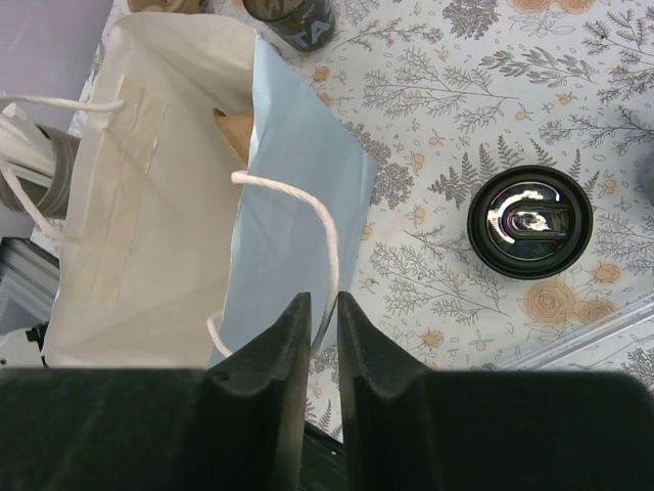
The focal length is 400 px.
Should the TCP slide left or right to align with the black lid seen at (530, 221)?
Right
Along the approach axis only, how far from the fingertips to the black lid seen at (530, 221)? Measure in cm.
Roughly 13.0 centimetres
